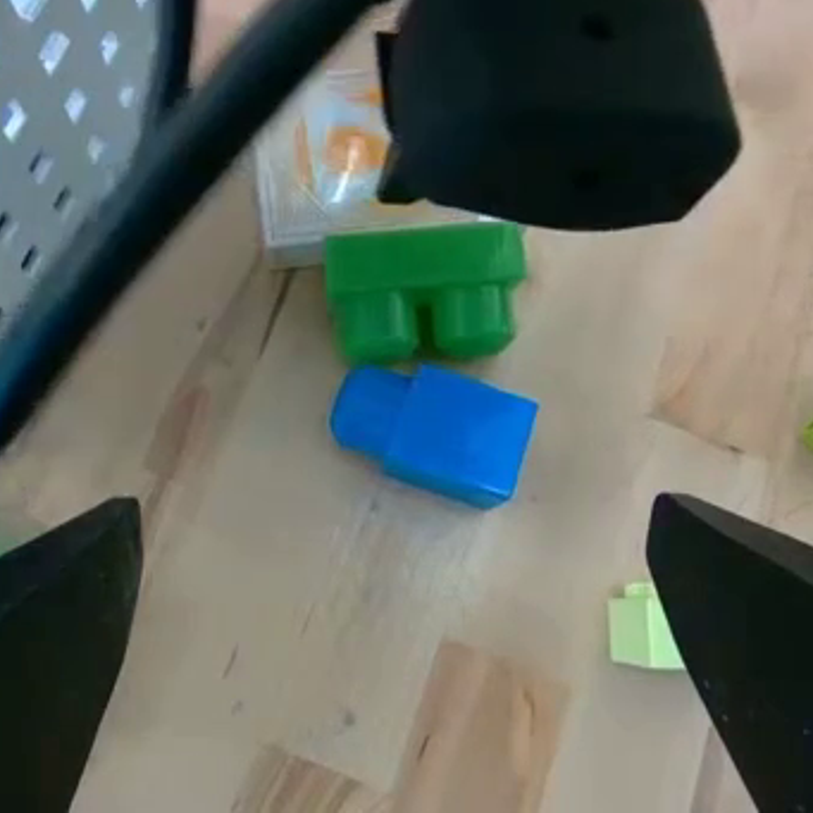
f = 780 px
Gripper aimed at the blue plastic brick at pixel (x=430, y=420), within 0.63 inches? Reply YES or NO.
NO.
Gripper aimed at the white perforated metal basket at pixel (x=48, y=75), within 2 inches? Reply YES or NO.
NO.
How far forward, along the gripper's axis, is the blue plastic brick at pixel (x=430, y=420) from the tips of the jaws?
About 11.6 centimeters.
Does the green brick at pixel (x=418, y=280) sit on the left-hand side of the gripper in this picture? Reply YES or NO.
NO.
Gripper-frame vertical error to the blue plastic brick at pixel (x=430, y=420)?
3.1 centimeters down.
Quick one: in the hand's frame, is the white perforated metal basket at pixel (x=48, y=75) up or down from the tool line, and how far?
6.4 centimeters up.
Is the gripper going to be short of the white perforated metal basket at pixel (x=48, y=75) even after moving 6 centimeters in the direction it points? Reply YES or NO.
YES.
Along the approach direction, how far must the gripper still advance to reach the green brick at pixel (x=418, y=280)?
About 14.8 centimeters.
